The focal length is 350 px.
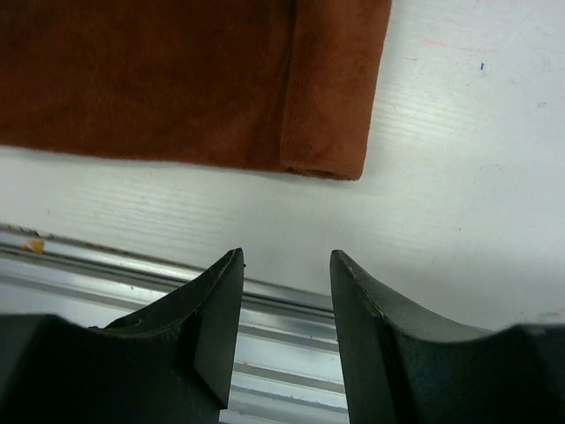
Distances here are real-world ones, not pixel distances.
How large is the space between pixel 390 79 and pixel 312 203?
0.091 metres

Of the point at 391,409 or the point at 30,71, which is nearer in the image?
the point at 391,409

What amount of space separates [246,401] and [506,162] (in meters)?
0.237

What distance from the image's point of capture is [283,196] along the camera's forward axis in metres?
0.230

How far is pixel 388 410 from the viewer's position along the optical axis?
0.070 m

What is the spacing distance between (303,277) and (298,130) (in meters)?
0.104

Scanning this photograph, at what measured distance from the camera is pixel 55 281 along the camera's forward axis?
249mm

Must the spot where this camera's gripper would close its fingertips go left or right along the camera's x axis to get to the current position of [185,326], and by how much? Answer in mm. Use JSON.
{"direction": "left", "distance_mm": 20}

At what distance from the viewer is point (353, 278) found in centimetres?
10.9

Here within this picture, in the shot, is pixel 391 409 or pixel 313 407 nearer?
pixel 391 409

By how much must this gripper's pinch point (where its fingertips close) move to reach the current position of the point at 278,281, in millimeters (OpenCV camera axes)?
(-6, 26, 90)

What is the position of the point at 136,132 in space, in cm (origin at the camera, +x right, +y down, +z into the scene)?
(-9.5, -5.3, 21.4)

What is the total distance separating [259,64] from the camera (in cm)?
20.2

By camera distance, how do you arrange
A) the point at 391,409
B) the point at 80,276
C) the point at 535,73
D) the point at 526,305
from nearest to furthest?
the point at 391,409 < the point at 535,73 < the point at 526,305 < the point at 80,276

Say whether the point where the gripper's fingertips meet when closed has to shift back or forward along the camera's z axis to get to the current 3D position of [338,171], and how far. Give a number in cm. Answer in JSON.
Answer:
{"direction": "forward", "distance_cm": 3.7}

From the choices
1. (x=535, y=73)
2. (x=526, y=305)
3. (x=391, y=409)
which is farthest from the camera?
(x=526, y=305)

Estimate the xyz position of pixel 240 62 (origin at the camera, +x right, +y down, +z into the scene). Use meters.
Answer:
(-0.029, -0.091, 0.203)

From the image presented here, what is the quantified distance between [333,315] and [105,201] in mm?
177

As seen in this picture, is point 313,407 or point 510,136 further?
point 313,407

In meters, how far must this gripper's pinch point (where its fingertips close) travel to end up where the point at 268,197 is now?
0.088

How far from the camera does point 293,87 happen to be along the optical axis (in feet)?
0.595

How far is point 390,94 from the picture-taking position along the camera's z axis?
215 mm

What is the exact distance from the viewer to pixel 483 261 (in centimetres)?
22.4

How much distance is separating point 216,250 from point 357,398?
0.162 m

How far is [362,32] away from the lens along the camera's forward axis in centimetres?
17.7

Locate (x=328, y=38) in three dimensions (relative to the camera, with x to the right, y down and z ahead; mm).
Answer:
(20, -91, 176)

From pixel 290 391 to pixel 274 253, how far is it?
0.327 ft
